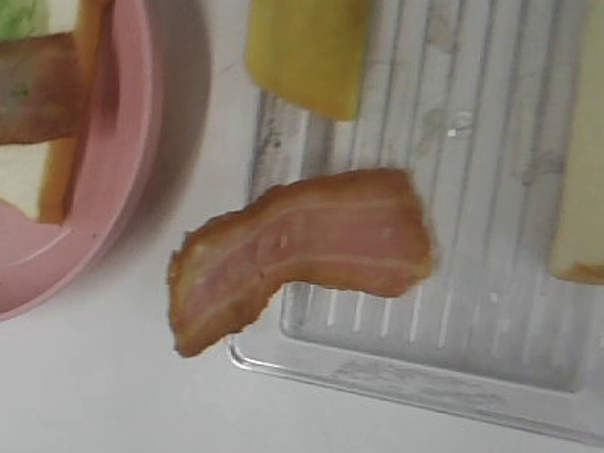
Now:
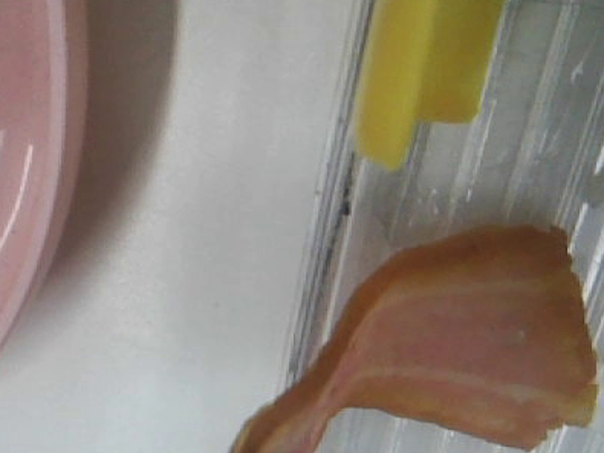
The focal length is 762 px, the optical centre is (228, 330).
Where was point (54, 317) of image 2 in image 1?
[142, 246]
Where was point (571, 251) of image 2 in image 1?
[409, 183]
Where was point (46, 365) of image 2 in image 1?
[136, 275]
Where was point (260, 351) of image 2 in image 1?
hidden
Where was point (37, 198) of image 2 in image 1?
[135, 157]
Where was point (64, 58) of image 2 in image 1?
[151, 89]
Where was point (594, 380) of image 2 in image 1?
[430, 252]
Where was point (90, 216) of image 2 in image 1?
[164, 187]
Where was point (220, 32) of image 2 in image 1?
[230, 88]
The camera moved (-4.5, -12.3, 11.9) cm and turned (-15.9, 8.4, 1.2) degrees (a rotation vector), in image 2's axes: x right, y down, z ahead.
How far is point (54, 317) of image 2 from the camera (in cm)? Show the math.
Same point in image 1: (142, 246)
Lens distortion: small
Corrected for the turn = (142, 246) rotated by (15.9, -8.4, -1.2) degrees = (10, 16)
Disparity in y = 16 - 317 = -301 px
Pixels from centre = 16 - 330 = -314 px
Depth = (focal length · move down - pixels from centre · move ahead) / disparity = (762 · (-12.3) - (-314) · 11.9) / (-301) = (-9372.6 - (-3736.6)) / (-301) = -5636 / (-301) = 18.7 cm
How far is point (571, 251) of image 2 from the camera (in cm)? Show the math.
Same point in image 1: (409, 183)
Lens distortion: small
Corrected for the turn = (409, 183) rotated by (15.9, -8.4, -1.2) degrees = (300, -52)
Disparity in y = -52 - 251 = -303 px
Pixels from centre = -52 - 330 = -382 px
Depth = (focal length · move down - pixels from centre · move ahead) / disparity = (762 · (-12.3) - (-382) · 11.9) / (-303) = (-9372.6 - (-4545.8)) / (-303) = -4826.8 / (-303) = 15.9 cm
